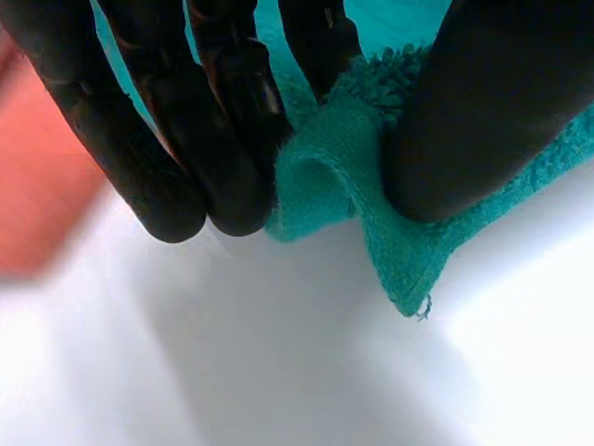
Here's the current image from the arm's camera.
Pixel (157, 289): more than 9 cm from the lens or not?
Yes.
